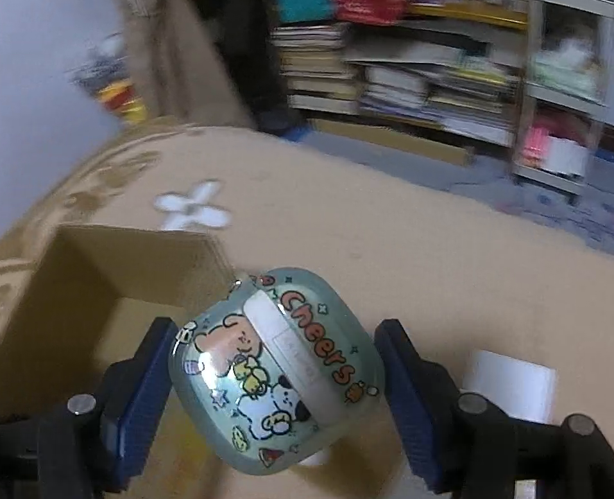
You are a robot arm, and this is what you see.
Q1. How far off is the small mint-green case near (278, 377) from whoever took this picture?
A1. That's 9.9 centimetres.

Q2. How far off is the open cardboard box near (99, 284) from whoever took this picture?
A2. That's 31.8 centimetres.

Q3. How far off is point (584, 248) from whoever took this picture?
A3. That's 32.4 centimetres.

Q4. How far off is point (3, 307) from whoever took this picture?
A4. That's 38.0 centimetres.

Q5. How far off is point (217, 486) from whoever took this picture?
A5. That's 24.4 centimetres.

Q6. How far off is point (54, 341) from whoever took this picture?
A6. That's 26.6 centimetres.

